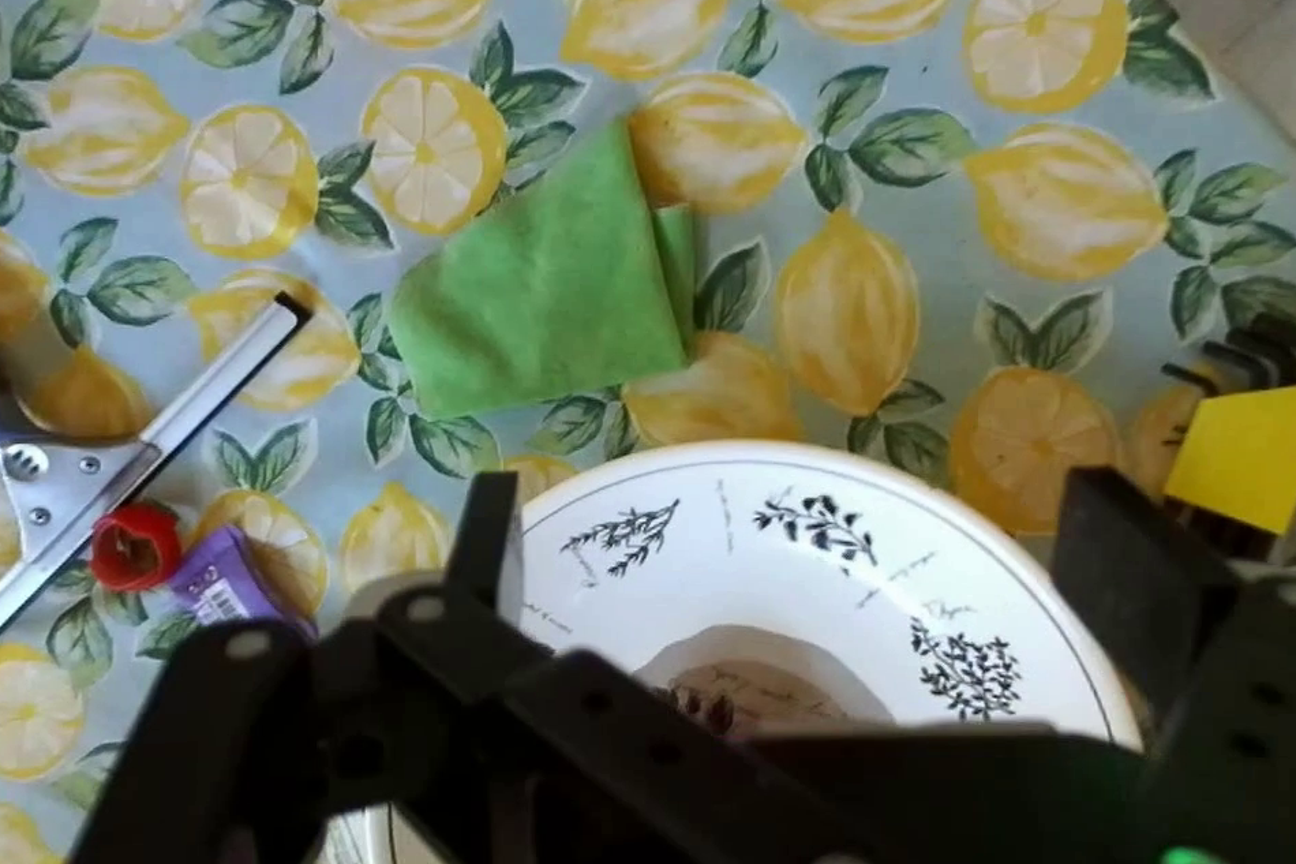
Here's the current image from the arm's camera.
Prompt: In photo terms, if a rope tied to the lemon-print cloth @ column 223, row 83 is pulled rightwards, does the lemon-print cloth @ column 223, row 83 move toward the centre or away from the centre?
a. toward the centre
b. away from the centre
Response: a.

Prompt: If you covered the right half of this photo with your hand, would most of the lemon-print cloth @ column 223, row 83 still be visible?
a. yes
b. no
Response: a.

